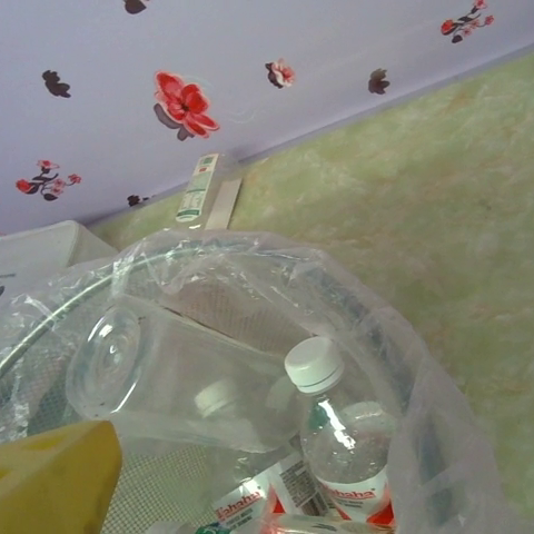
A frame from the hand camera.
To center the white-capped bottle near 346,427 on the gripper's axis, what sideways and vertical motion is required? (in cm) right 1.0 cm and down 12.1 cm
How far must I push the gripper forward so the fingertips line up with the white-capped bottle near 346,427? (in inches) approximately 4.9 in
